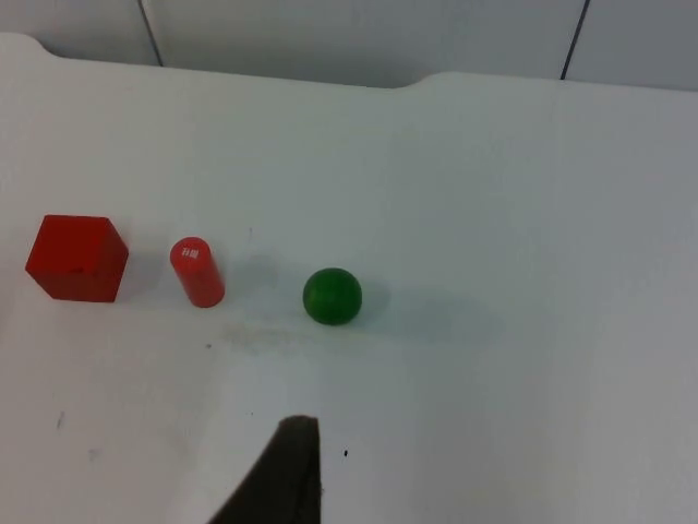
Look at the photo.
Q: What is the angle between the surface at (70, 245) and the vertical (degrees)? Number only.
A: 89
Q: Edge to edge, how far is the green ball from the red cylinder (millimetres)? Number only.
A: 65
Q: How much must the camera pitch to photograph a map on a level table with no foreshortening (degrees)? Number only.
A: 32
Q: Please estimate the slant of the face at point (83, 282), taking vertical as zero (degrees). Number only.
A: 4
